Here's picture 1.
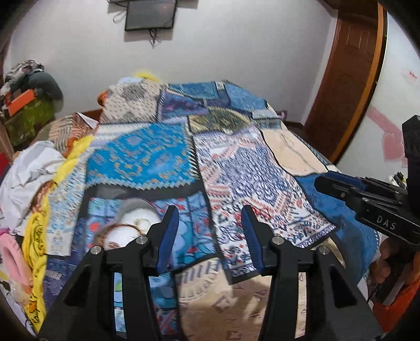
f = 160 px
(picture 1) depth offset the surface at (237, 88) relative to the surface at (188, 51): -34 centimeters
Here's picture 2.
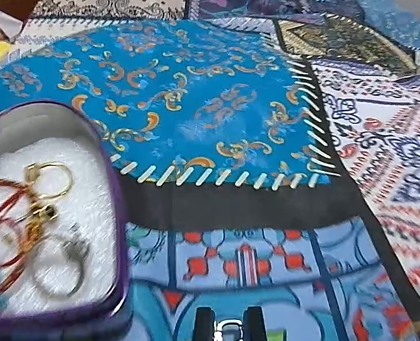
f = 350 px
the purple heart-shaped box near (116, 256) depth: 11 centimeters
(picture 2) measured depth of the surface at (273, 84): 24 centimeters
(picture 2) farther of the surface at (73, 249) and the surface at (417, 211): the surface at (417, 211)
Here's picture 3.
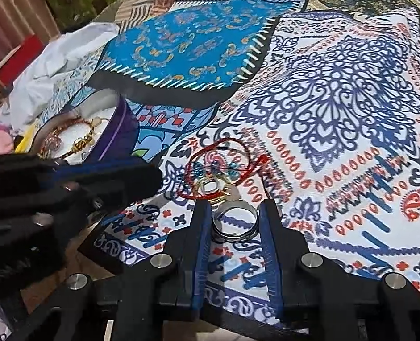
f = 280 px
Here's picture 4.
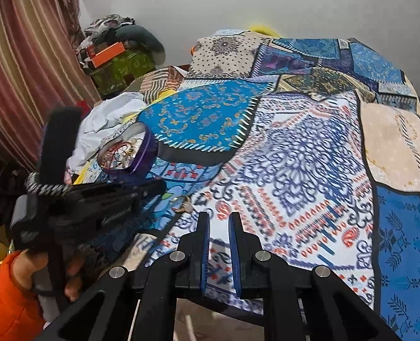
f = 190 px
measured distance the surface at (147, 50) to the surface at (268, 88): 160 centimeters
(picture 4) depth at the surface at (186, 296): 7 centimeters
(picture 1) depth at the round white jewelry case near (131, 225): 18 centimeters
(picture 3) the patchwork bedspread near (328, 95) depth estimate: 14 centimeters
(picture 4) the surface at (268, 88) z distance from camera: 38 centimeters
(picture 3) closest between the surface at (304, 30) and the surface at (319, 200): the surface at (319, 200)
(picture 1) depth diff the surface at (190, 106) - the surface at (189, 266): 50 centimeters
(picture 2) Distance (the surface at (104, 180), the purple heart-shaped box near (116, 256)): 3 centimeters
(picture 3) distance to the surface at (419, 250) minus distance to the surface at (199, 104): -15 centimeters
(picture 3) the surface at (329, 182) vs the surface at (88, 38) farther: the surface at (88, 38)
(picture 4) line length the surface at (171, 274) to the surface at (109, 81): 178 centimeters
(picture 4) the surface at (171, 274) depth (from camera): 7 centimeters
